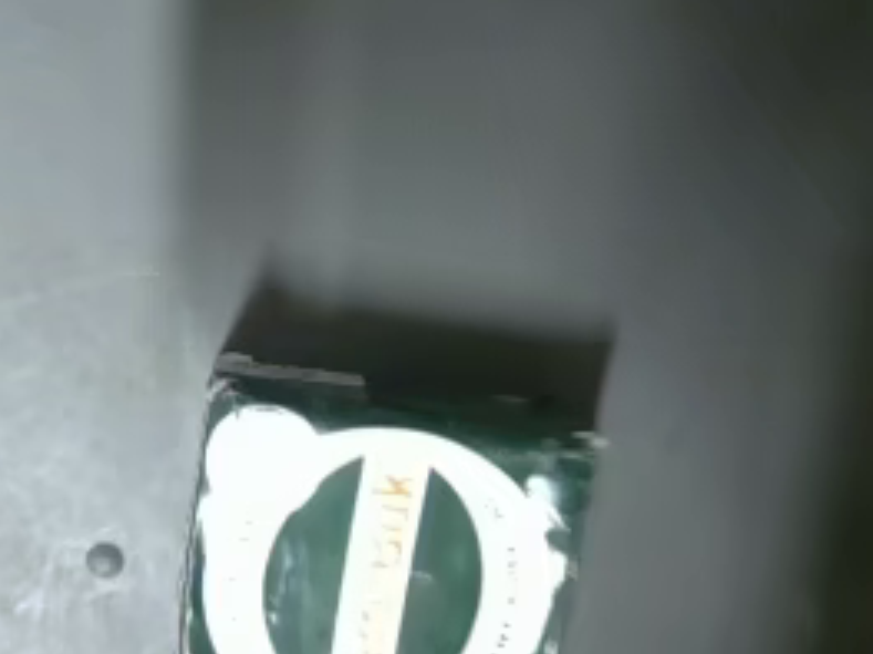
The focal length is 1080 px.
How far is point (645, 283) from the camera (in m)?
0.186
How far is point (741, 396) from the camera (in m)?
0.190
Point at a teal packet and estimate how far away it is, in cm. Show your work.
Position in the image: (390, 509)
Endpoints: (190, 550), (561, 606)
Apparent size = sqrt((561 - 190)^2 + (606 - 550)^2) = 375 px
Actual size: about 6.0 cm
Depth = focal length * actual size / apparent size = 1080 * 6.0 / 375 = 17.3 cm
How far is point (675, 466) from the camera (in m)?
0.193
